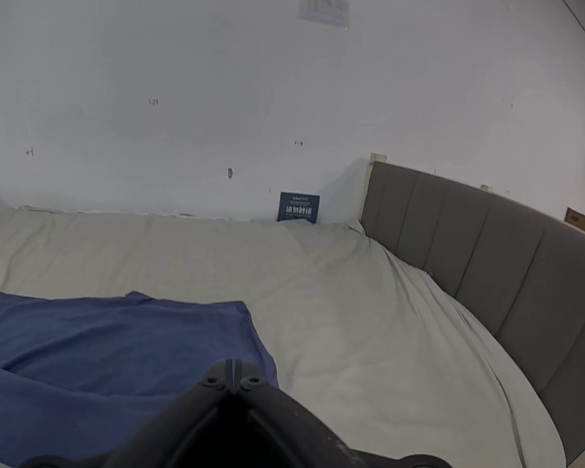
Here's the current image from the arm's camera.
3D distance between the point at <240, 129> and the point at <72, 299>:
87.9 cm
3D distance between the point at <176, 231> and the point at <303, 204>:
57.6 cm
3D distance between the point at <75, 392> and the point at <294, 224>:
95.8 cm
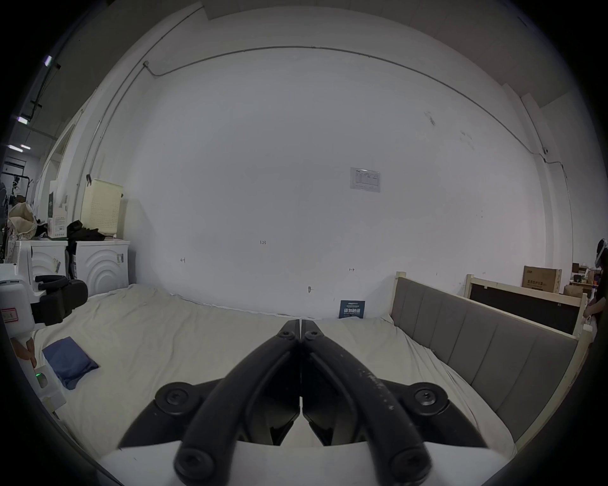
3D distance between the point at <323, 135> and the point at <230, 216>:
90.9 cm
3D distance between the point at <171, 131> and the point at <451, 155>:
267.3 cm
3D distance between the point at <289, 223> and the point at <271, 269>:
32.7 cm
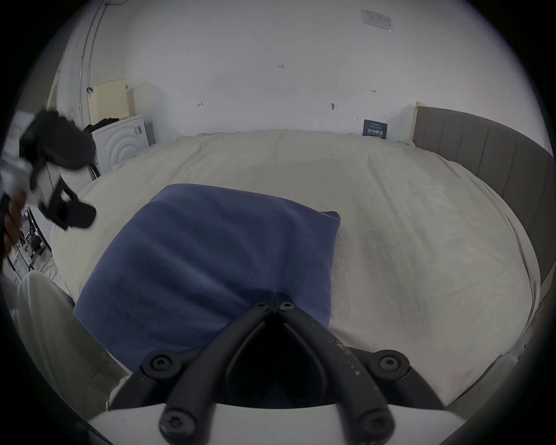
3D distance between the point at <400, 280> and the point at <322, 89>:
115.9 cm
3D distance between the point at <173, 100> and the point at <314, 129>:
122.1 cm
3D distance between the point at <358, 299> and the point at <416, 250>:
10.3 cm
